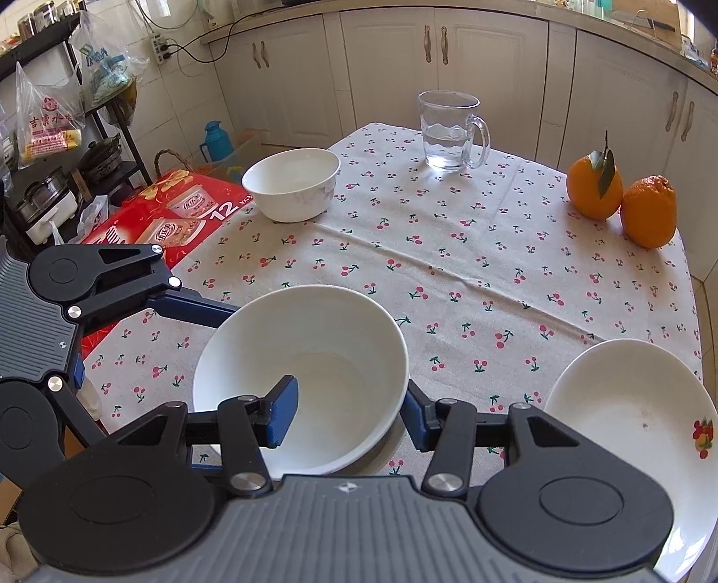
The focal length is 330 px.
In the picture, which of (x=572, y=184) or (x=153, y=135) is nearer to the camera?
(x=572, y=184)

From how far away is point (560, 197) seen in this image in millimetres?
354

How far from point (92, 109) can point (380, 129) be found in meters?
1.037

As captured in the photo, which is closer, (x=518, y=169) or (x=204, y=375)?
(x=204, y=375)

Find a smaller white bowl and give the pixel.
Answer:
(291, 184)

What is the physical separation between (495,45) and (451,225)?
2.918ft

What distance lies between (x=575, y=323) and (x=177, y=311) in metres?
0.300

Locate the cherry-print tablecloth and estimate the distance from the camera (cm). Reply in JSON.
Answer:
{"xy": [448, 269], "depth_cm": 29.4}

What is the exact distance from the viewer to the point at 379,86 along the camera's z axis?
41.91 inches

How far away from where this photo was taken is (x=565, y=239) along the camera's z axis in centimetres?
30.4

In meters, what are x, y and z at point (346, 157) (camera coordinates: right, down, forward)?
(-0.001, -0.221, 0.455)

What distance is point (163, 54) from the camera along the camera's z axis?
105.5 centimetres

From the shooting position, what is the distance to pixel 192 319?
0.570 feet

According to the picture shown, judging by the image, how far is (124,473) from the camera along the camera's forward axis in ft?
0.163

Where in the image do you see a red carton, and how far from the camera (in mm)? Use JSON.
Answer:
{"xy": [175, 215], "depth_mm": 477}

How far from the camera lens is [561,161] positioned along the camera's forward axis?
0.872 m

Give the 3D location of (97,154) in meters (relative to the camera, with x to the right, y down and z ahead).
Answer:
(-1.005, -0.620, 0.959)

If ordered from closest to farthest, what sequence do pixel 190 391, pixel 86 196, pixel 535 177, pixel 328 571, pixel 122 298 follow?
pixel 328 571 → pixel 122 298 → pixel 190 391 → pixel 535 177 → pixel 86 196

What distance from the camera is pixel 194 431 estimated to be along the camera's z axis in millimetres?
88

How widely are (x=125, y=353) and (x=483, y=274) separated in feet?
1.151
